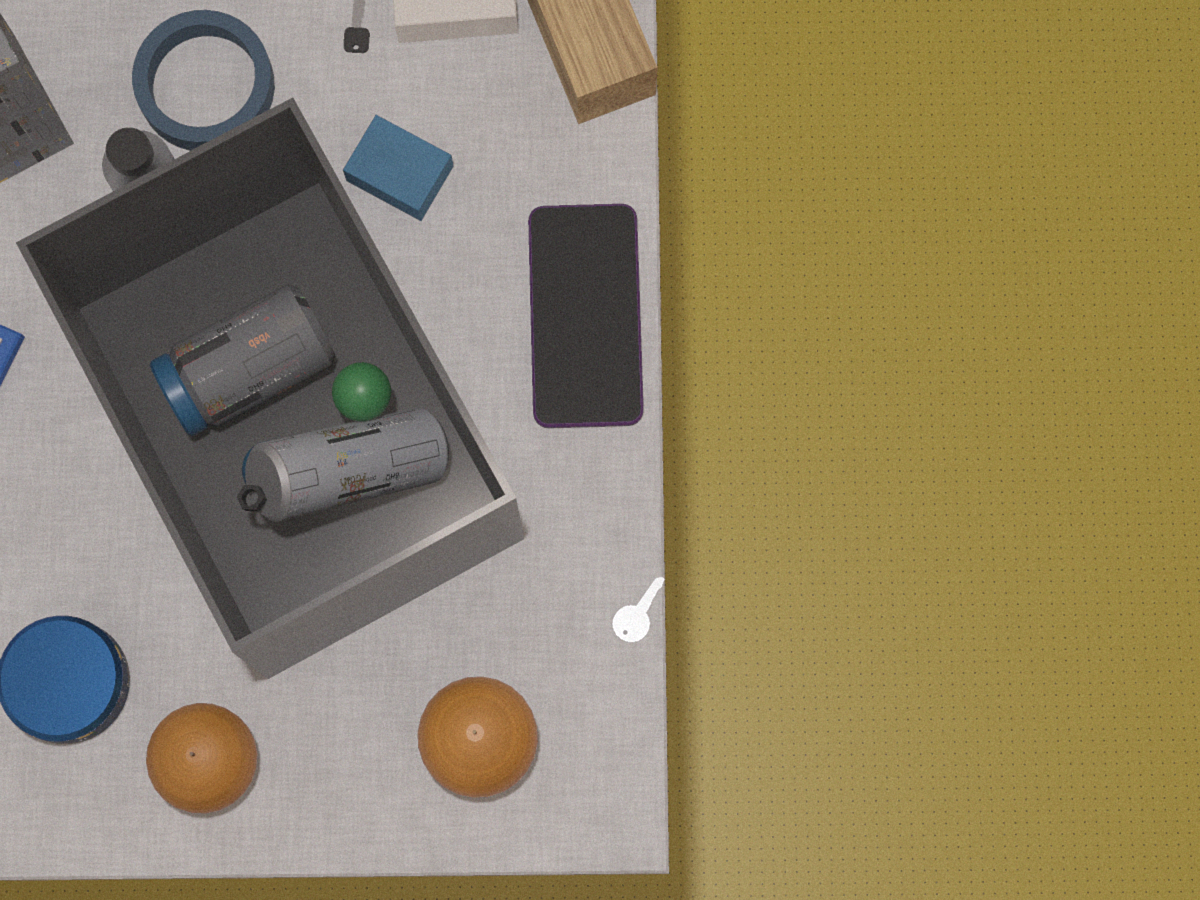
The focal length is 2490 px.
**Question:** Based on this photo, what's the distance between the block located at column 398, row 167 and the key located at column 636, row 616? Answer in meters.
**Answer:** 0.36

**Question:** Estimate how far from the lens the surface at column 662, row 107 is. Answer in meters.
**Answer:** 2.63

**Question:** Depth estimate for the surface at column 114, row 554, please. Answer in meters.
**Answer:** 1.72

**Question:** For this image, determine the depth of the surface at column 663, row 0. Answer in meters.
**Answer:** 2.66

**Question:** The key located at column 636, row 616 is how far from the camera? Answer in meters.
**Answer:** 1.71

**Question:** Pick the farther one: the surface at column 844, row 563 or the surface at column 155, row 467.
**Answer:** surface at column 844, row 563

**Question:** distance from camera to the block located at column 398, row 167? Answer in meters.
**Answer:** 1.74

**Question:** Need depth of the can located at column 347, row 463 from the camera. Answer in meters.
**Answer:** 1.64

